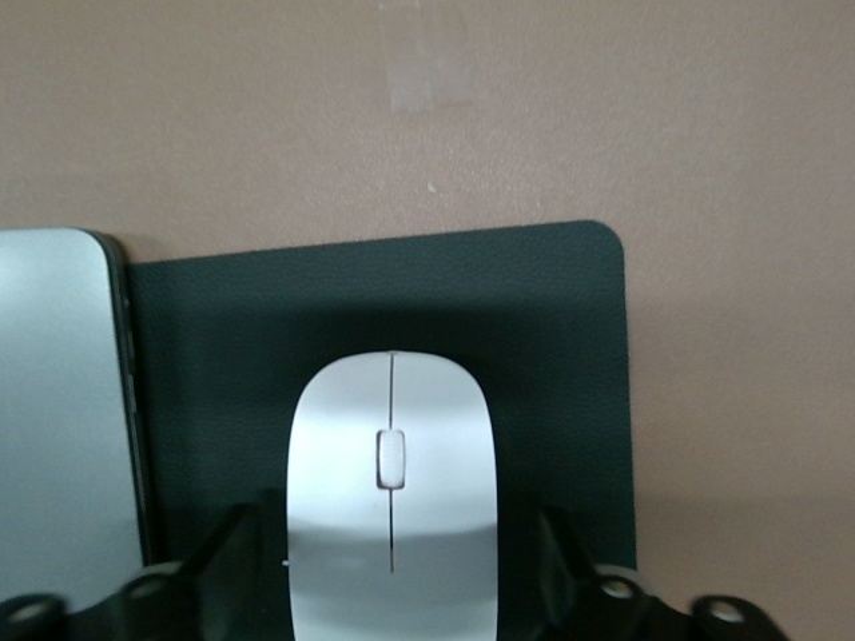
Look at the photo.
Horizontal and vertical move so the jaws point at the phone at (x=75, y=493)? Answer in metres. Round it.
0.09 left / 0.02 up

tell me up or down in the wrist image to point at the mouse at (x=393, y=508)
up

